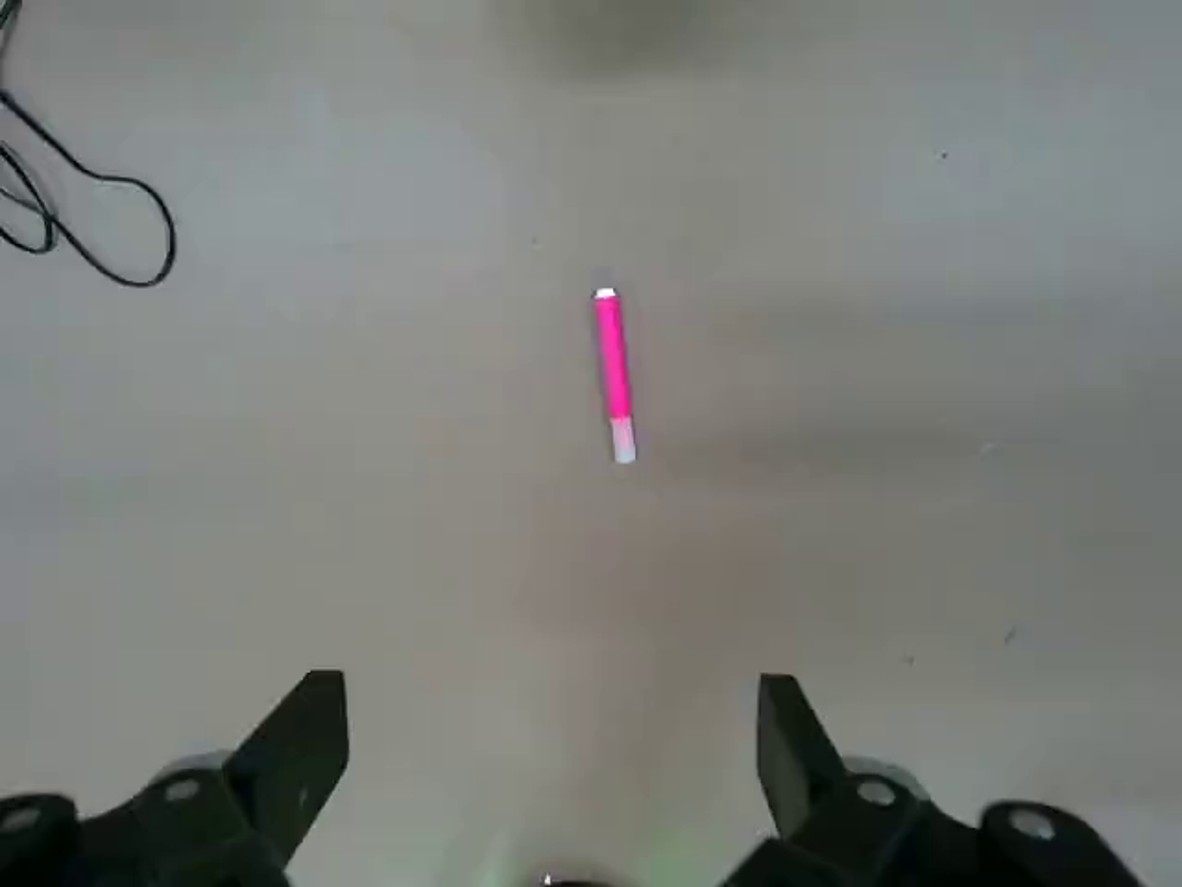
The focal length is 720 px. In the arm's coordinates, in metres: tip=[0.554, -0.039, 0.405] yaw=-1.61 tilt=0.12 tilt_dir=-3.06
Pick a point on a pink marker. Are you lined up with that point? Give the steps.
Pink marker: pixel (614, 352)
Where the gripper would land: (585, 392)
Error right in the picture ≈ 0.022 m
Error up in the picture ≈ 0.032 m
Picture right, in the arm's axes = (cos(yaw), sin(yaw)) = (cos(-1.61), sin(-1.61)) = (-0.039, -0.999)
Picture up, in the arm's axes = (-sin(yaw), cos(yaw)) = (0.999, -0.039)
Move = error right × picture right + error up × picture up = 0.022 × (-0.039, -0.999) + 0.032 × (0.999, -0.039) = (0.031, -0.023) m
New position = tip + move = (0.554, -0.039) + (0.031, -0.023) = (0.585, -0.062) m
Distance to move = √(0.031² + (-0.023)²) = 0.039 m
Lined up (within 0.02 m)? 0.039 ≥ 0.02, so no
